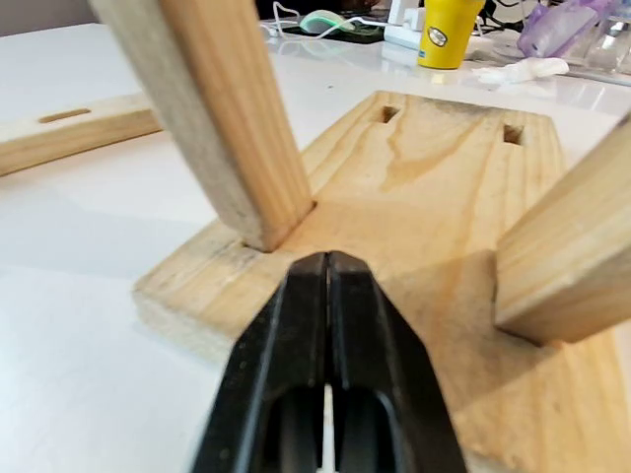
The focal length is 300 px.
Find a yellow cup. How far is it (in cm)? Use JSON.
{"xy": [450, 19], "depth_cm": 41.3}
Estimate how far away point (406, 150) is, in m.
0.186
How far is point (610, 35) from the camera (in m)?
0.433
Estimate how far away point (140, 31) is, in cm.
7.3
